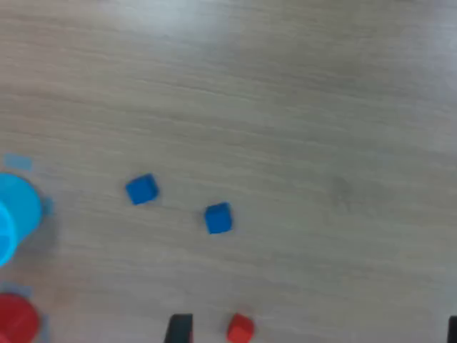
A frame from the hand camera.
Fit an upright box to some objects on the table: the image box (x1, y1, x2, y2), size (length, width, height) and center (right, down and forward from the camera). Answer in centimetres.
blue cube: [126, 174, 159, 205]; [2.8, 2.7, 2.7]; [-9.7, 1.9, 50.0] cm
blue cube: [204, 202, 232, 234]; [2.7, 2.7, 2.8]; [-1.0, 5.2, 50.1] cm

